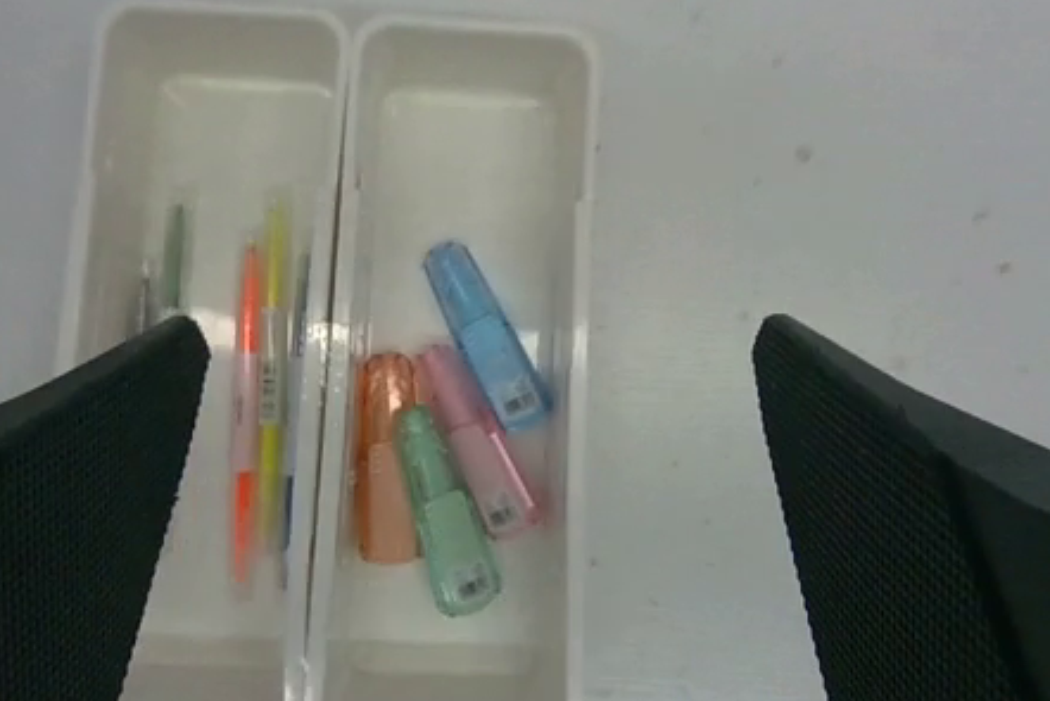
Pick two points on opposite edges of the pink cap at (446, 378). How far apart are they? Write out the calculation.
Real size ≈ 3.5 cm
Edge pixels: (432, 346), (467, 424)
Apparent size = √((467 - 432)² + (424 - 346)²) = 85 px
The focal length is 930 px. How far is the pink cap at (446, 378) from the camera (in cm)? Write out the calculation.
Distance = focal length · real size / apparent size = 930 · 3.5 / 85 = 38.3 cm
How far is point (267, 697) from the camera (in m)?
0.340
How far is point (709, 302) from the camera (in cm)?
41.9
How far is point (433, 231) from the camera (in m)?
0.411
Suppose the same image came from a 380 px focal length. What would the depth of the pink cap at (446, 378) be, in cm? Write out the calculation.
Distance = focal length · real size / apparent size = 380 · 3.5 / 85 = 15.6 cm
